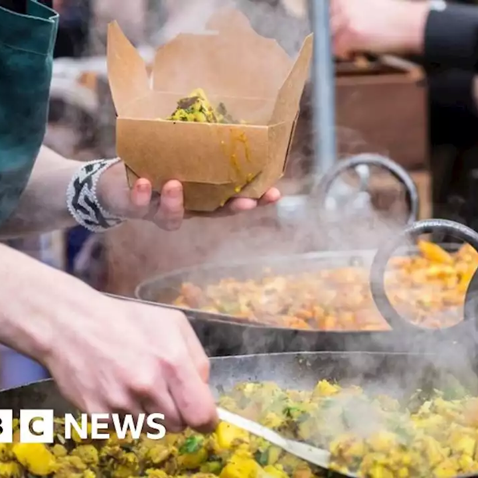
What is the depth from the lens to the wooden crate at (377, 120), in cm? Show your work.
Edges: (404, 60), (404, 167)
True span parallel to the image plane ~ 34.4 cm
Apparent span = 167 - 60 = 107 px
Focal length ~ 990 px
Distance = focal length * true span / apparent span = 990 * 34.4 / 107 = 318.3 cm
